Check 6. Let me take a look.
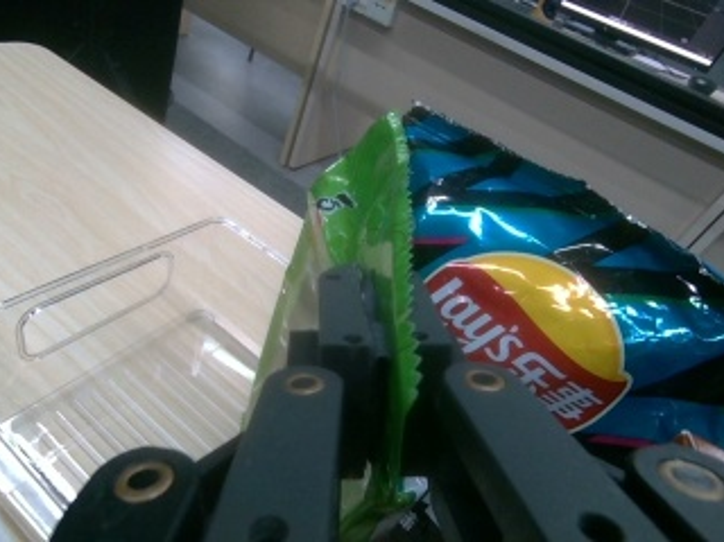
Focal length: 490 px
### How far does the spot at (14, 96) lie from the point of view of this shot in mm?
435 millimeters

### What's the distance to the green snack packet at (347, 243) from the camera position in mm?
120 millimeters

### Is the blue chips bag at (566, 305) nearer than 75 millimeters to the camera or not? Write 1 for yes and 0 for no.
0

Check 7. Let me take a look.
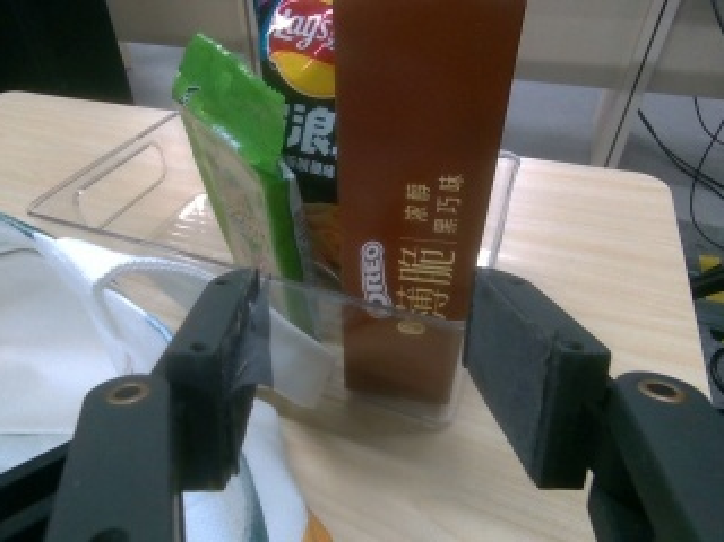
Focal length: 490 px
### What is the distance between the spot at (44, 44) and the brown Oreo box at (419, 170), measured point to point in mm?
1592 millimeters

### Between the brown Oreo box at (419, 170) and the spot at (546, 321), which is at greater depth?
The brown Oreo box at (419, 170)

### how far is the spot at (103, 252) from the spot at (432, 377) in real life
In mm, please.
163 millimeters

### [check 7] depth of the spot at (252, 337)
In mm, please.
91 millimeters

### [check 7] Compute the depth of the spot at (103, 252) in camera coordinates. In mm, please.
124 millimeters

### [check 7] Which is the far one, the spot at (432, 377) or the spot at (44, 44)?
The spot at (44, 44)

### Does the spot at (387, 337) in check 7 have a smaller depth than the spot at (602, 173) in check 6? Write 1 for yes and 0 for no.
1

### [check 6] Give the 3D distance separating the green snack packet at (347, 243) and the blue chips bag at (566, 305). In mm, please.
61 millimeters

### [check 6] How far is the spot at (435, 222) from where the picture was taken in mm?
152 millimeters

